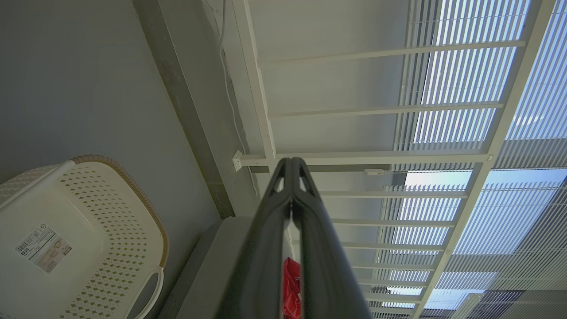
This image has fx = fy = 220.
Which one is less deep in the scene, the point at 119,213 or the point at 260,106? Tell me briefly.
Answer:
The point at 119,213, I think.
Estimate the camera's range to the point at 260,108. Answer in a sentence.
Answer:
It's roughly 80.1 cm from the lens.
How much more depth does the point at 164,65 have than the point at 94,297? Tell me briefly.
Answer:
About 23.5 cm.
